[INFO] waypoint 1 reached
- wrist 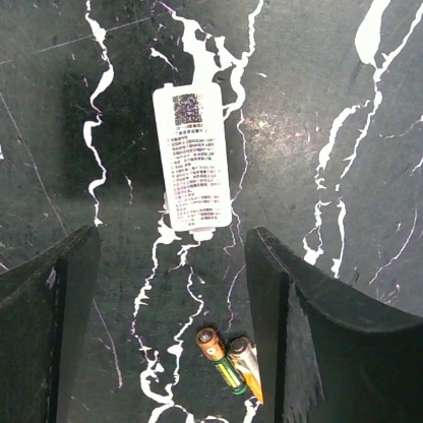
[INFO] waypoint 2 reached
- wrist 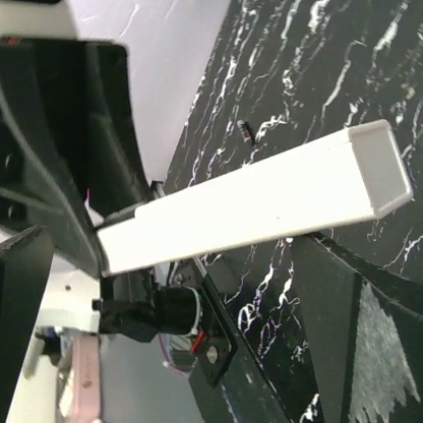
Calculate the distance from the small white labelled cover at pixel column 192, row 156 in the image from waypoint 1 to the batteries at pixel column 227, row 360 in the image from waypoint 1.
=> ~10.8 centimetres
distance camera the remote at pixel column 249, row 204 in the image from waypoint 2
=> The remote at pixel column 249, row 204 in the image from waypoint 2 sits about 13.4 centimetres away.
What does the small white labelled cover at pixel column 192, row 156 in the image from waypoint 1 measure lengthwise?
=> I make the small white labelled cover at pixel column 192, row 156 in the image from waypoint 1 about 5.5 centimetres.
